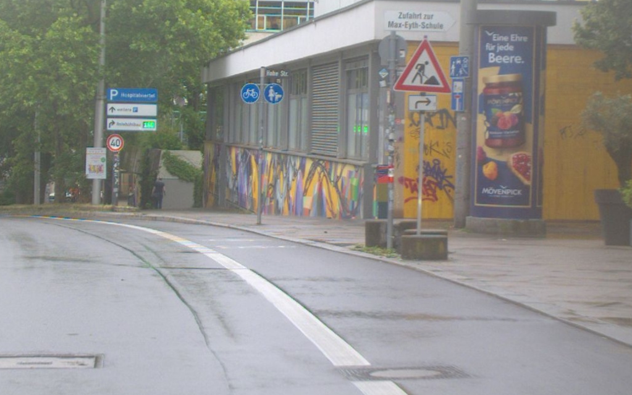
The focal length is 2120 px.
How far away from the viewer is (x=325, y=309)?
62.9 ft

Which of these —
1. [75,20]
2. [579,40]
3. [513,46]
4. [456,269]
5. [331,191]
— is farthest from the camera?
[75,20]

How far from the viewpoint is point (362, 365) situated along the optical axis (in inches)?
564

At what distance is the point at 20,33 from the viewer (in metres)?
78.9

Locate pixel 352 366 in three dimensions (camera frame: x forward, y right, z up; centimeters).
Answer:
(1415, 24, -112)

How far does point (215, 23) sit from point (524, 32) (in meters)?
41.2

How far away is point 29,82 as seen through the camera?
78519mm

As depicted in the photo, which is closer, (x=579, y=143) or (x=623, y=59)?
(x=623, y=59)

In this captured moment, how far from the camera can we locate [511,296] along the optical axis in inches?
809

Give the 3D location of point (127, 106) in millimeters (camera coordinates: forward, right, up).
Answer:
(72818, -6489, 3105)

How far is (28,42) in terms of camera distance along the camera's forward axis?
258ft

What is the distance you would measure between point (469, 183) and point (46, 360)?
2947 cm

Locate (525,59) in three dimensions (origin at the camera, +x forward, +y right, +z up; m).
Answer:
(39.14, 3.86, 2.53)

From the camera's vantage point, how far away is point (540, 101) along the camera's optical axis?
39223 mm

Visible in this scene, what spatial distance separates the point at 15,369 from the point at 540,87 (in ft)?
84.9

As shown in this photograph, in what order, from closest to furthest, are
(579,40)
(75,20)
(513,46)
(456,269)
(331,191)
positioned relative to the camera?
(456,269), (513,46), (579,40), (331,191), (75,20)

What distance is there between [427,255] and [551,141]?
12.5 m

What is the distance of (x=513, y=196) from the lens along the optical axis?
1549 inches

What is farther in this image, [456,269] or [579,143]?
[579,143]

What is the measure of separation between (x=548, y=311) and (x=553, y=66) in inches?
830

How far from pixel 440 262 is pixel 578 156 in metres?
18.2

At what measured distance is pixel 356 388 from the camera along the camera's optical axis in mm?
12882
